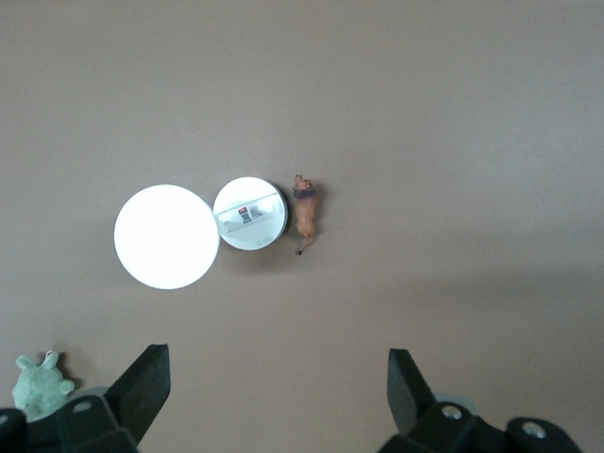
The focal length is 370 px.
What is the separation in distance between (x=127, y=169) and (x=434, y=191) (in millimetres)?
522

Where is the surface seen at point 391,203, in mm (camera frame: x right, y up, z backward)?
(145, 37, -607)

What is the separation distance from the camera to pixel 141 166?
0.644 m

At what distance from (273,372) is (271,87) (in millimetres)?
485

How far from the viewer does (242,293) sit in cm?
64.2

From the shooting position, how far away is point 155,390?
13.6 cm

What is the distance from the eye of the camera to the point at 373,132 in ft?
1.976

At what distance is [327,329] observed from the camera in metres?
0.630

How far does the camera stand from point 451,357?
0.612 metres

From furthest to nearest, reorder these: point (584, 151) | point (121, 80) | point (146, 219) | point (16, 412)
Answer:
point (121, 80)
point (584, 151)
point (146, 219)
point (16, 412)

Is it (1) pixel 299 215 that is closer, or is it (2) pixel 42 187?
(1) pixel 299 215

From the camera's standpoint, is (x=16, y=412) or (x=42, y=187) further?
(x=42, y=187)

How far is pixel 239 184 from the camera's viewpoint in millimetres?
595

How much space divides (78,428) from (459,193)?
1.956 ft

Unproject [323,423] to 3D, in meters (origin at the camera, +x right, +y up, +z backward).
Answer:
(0.037, -0.344, -0.642)

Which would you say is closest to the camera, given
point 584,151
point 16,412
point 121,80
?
point 16,412

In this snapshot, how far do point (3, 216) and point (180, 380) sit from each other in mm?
441

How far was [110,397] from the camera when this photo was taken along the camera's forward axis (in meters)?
0.115

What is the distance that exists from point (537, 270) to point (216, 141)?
56.3cm

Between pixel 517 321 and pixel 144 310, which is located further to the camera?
pixel 144 310

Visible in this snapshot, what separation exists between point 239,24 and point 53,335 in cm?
64.9

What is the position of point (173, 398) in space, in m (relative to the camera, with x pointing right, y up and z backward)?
(-0.234, -0.313, -0.669)

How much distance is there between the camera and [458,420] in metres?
0.100
